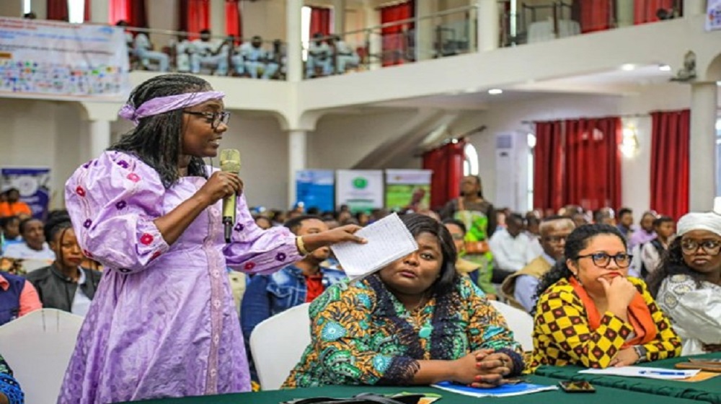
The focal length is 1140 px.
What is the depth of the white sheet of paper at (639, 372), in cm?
325.0
